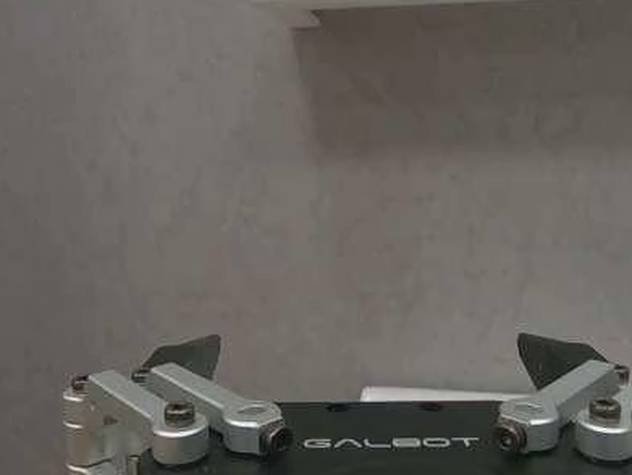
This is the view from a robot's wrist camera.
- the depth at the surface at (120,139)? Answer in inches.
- It's roughly 26.7 in from the lens.
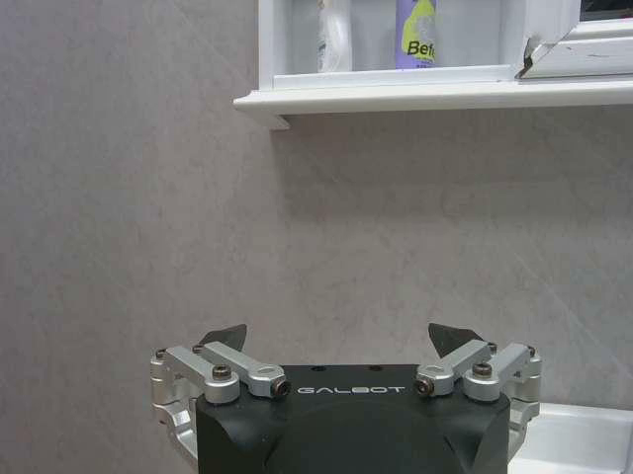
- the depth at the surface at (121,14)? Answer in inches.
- It's roughly 22.3 in from the lens.
